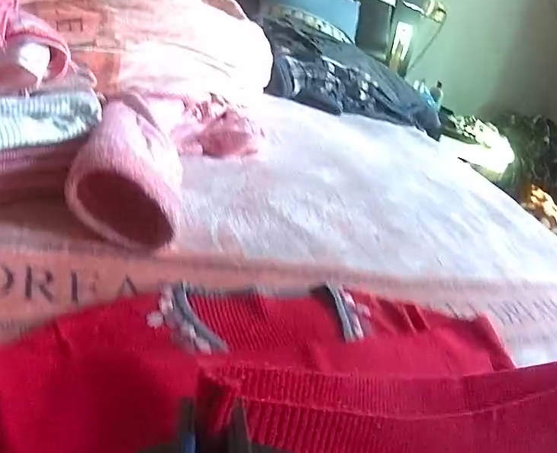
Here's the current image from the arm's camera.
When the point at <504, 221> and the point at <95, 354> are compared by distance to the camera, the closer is the point at <95, 354>.
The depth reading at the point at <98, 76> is 67 cm.
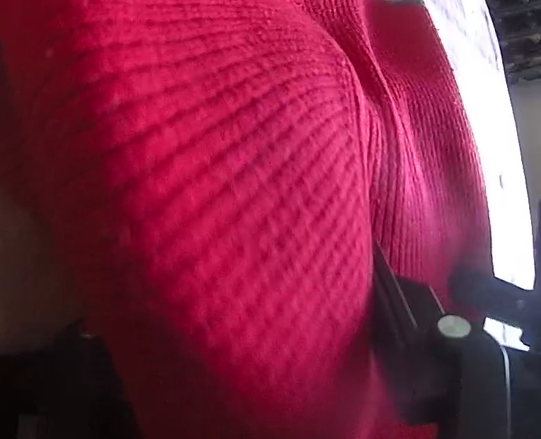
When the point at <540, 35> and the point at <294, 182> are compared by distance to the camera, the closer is the point at <294, 182>.
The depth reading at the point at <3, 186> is 8 cm.
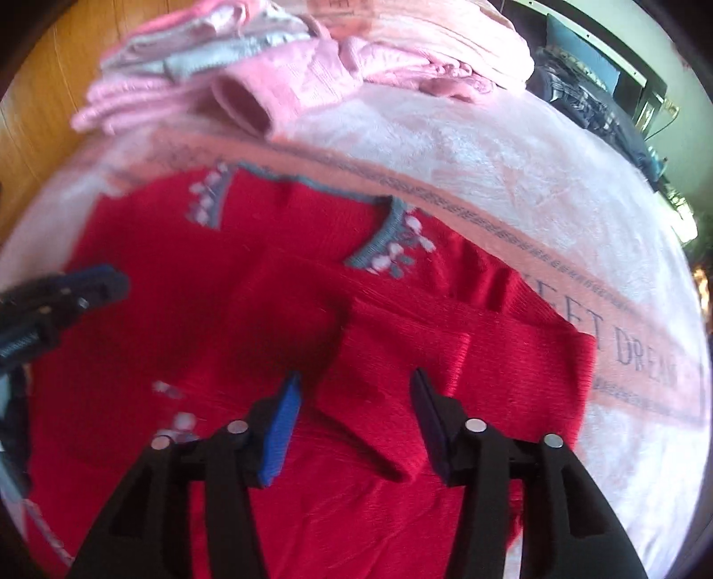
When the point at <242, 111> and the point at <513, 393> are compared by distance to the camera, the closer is the point at <513, 393>.
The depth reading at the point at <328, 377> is 14 cm.
